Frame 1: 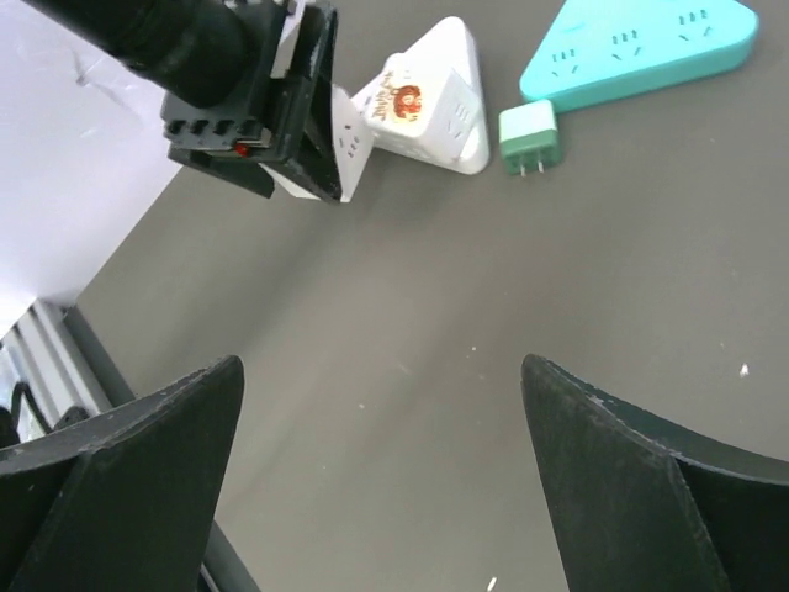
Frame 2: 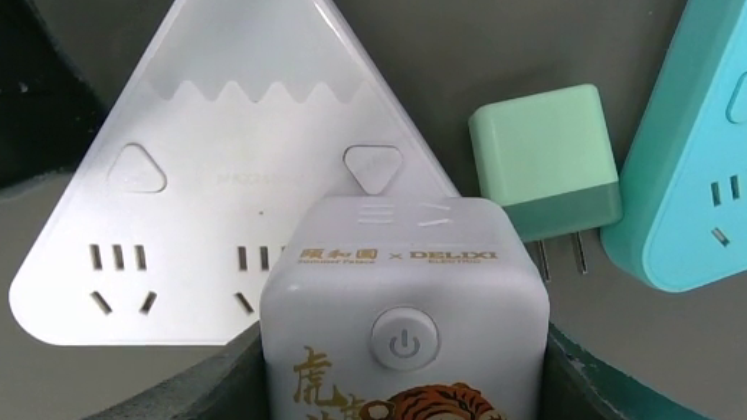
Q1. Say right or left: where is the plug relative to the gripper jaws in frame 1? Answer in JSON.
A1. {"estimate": "right"}

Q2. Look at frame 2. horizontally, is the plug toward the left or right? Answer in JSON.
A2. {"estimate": "right"}

